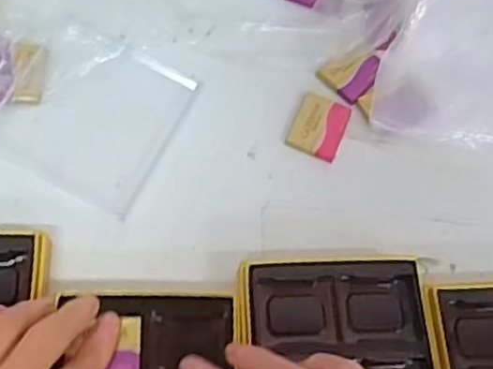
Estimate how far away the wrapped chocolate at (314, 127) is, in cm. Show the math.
Edge pixels: (329, 98), (306, 154)
True size ≈ 3.8 cm
Size in pixels = √((329 − 306)² + (154 − 98)²) = 61 px
Focal length ≈ 660 px
Distance = focal length × true size ÷ size in pixels = 660 × 3.8 ÷ 61 = 41.1 cm
